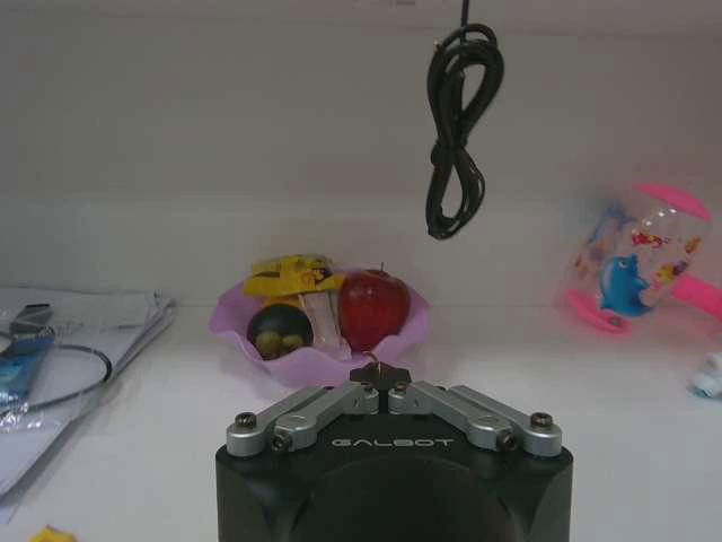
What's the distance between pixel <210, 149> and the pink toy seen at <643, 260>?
about 48.7cm
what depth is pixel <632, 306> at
about 48.6cm
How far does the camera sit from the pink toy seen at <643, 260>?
about 46.9cm
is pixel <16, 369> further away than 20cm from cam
yes
